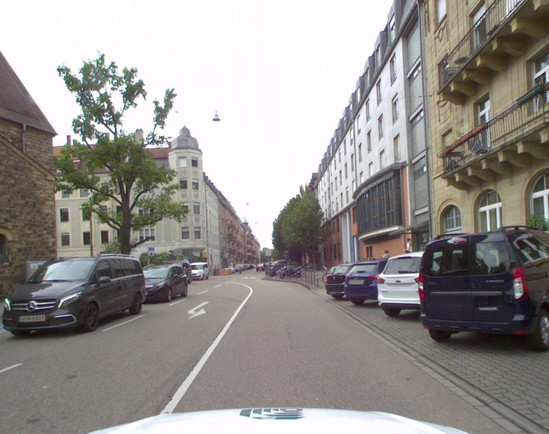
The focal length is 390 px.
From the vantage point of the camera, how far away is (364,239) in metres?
37.4

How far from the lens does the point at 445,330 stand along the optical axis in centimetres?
659

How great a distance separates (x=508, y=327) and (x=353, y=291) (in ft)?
21.8

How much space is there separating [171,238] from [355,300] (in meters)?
48.1

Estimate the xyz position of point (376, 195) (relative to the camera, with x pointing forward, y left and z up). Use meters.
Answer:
(30.09, -7.73, 1.51)

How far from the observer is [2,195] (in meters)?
20.2

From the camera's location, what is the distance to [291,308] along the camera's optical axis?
12507 millimetres

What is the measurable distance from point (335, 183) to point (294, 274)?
22023 mm

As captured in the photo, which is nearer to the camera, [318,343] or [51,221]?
[318,343]

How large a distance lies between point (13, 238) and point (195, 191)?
38.1 metres

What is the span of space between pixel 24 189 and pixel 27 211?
1.20 metres

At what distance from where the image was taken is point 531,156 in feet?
42.4

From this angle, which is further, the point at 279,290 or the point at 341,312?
the point at 279,290

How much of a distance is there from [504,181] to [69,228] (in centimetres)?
5821

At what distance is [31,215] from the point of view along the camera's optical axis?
845 inches

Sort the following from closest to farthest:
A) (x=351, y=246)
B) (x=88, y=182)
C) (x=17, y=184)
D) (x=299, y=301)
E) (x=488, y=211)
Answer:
1. (x=299, y=301)
2. (x=488, y=211)
3. (x=17, y=184)
4. (x=88, y=182)
5. (x=351, y=246)

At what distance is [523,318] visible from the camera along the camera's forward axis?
17.3ft

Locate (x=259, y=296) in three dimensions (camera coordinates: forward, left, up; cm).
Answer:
(1749, 73, -364)

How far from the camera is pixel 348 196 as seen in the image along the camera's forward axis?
4633 centimetres

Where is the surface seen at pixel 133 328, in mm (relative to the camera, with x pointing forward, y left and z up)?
(8959, 3377, -2644)

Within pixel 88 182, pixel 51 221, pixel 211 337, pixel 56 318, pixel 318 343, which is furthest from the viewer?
pixel 88 182

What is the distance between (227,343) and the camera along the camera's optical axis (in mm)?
7102

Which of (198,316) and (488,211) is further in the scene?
(488,211)
